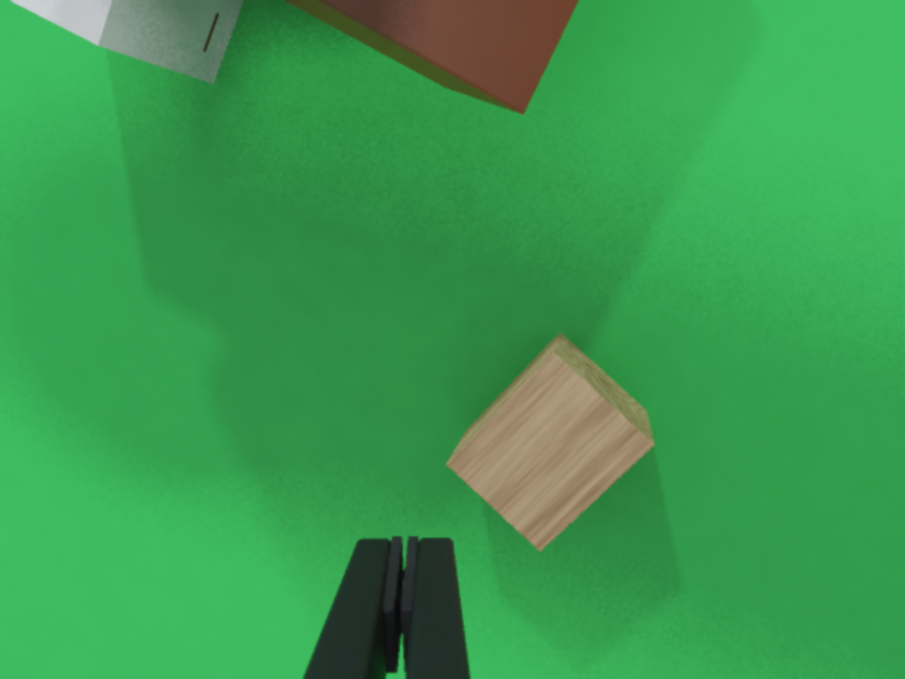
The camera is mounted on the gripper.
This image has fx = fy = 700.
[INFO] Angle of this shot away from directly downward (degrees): 15 degrees
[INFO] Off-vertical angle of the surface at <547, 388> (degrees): 90 degrees
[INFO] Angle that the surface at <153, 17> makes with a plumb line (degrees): 0 degrees
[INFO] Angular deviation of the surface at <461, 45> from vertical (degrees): 52 degrees
